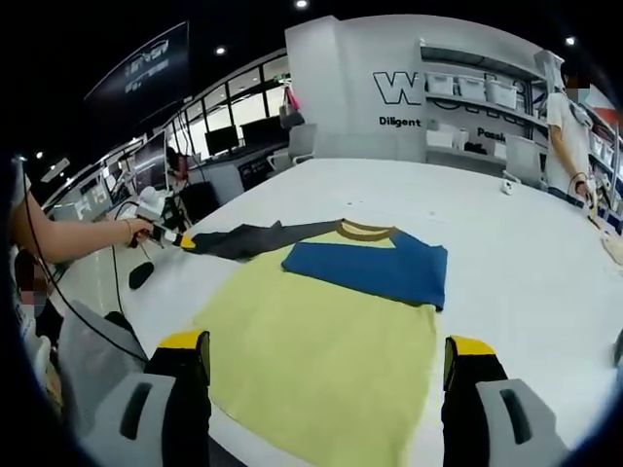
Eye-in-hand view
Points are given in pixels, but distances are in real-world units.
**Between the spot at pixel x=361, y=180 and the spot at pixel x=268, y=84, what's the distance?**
Approximately 359.3 centimeters.

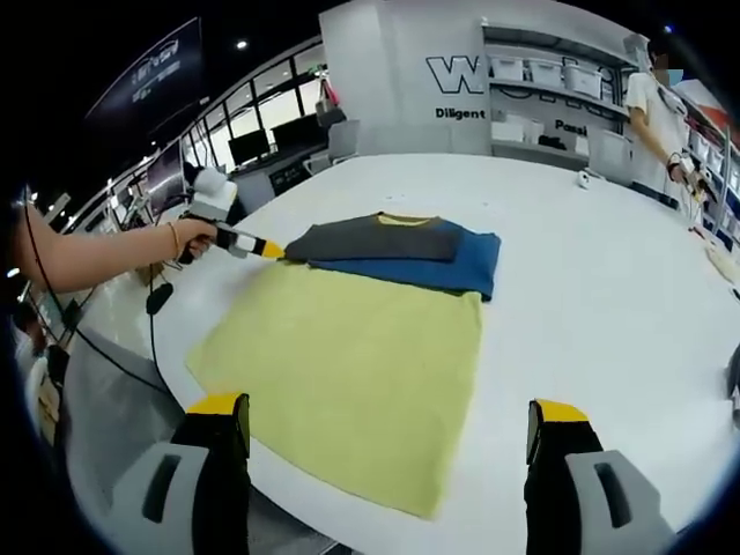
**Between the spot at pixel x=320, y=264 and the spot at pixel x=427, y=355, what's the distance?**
Approximately 23.0 centimeters.

